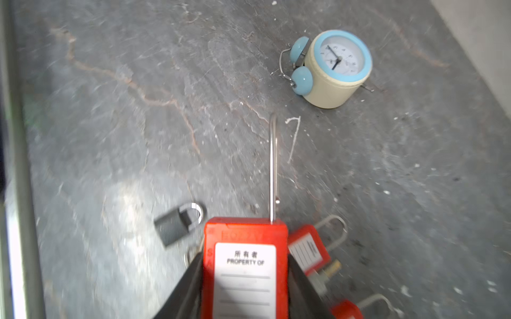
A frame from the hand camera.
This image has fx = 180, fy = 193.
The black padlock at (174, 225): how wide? 3.2 cm
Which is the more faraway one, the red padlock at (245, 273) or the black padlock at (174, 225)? the black padlock
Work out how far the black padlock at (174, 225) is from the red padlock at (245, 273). 14.1 cm
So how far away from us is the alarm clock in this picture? 23.0 cm
